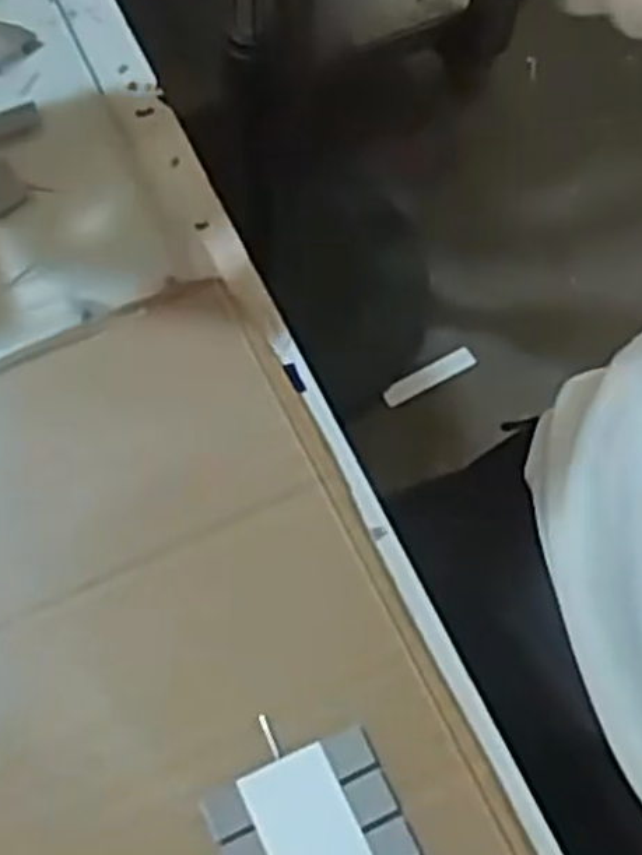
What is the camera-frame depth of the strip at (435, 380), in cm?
109.1
